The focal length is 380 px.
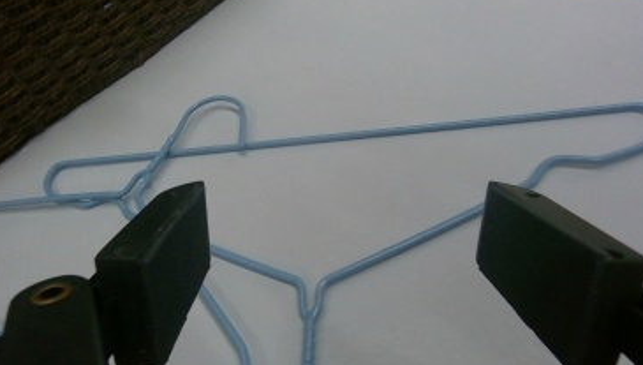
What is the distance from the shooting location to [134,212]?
9.53 inches

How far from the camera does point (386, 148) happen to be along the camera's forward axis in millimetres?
241

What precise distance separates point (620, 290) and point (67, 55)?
36.1 cm

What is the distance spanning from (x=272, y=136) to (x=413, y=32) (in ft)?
0.47

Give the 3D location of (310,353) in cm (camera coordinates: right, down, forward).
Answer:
(-0.5, 7.9, 17.4)

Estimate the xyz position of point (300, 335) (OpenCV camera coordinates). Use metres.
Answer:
(-0.010, 0.073, 0.181)

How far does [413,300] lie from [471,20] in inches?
9.11

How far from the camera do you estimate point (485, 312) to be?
0.573ft

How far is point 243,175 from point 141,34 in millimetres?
188

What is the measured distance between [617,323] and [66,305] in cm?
9.3

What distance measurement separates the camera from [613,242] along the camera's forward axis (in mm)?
70

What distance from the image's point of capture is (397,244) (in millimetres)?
200

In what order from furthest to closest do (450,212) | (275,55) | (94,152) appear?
(275,55), (94,152), (450,212)

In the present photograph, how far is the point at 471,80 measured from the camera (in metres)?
0.27

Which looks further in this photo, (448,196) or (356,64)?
(356,64)

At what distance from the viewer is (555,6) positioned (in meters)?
0.30

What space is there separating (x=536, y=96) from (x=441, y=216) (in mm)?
110

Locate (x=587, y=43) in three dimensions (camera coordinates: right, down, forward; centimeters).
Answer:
(18.2, -9.5, 26.8)

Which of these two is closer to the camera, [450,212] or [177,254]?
[177,254]

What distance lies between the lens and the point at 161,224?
7.6 cm

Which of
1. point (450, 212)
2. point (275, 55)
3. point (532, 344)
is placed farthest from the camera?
point (275, 55)

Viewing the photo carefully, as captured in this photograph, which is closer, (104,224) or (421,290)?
(421,290)

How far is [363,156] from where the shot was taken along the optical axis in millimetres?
240
